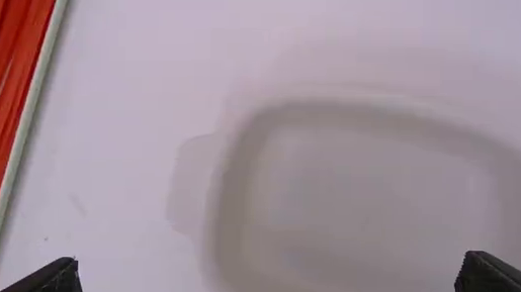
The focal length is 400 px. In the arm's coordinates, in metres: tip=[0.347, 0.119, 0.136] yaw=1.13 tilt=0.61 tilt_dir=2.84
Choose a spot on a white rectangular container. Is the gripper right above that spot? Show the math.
White rectangular container: at (369, 208)
Spot straight below the gripper: (298, 223)
Offset right in the image ≈ 0.046 m
Offset up in the image ≈ 0.008 m
Image right, in the arm's axes = (cos(yaw), sin(yaw)) = (cos(1.13), sin(1.13)) = (0.427, 0.904)
Image up, in the arm's axes = (-sin(yaw), cos(yaw)) = (-0.904, 0.427)
Move = offset right × image right + offset up × image up = 0.046 × (0.427, 0.904) + 0.008 × (-0.904, 0.427) = (0.012, 0.045) m
Goal = tip + move = (0.347, 0.119) + (0.012, 0.045) = (0.359, 0.164) m
Length of the move = √(0.012² + 0.045²) = 0.047 m
Lined up (within 0.02 m)? 0.047 ≥ 0.02, so no
